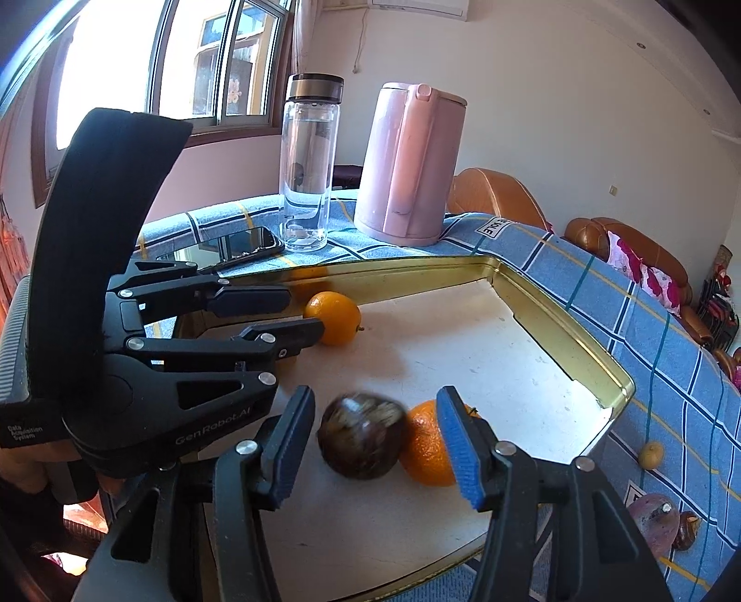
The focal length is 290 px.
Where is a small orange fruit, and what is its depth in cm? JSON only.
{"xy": [333, 308], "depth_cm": 18.4}
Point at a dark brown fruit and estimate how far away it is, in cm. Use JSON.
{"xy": [361, 433], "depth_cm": 11.5}
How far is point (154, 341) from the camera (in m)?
0.083
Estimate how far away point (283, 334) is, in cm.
13.7
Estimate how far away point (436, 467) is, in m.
0.114
